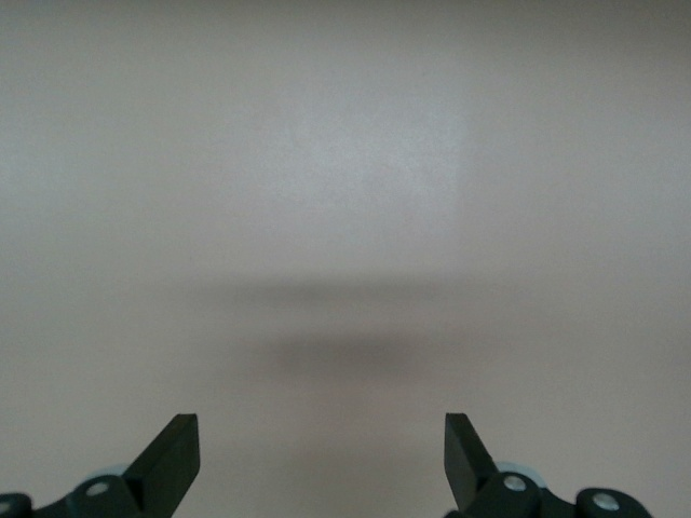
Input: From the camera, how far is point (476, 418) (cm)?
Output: It's 52.1 centimetres away.
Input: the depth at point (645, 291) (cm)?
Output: It's about 50.1 centimetres away.
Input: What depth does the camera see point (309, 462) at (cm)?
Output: The depth is 53.1 centimetres.
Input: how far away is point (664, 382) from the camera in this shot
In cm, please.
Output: It's 51.4 centimetres away.
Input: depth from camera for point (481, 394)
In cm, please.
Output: Its depth is about 51.8 centimetres.
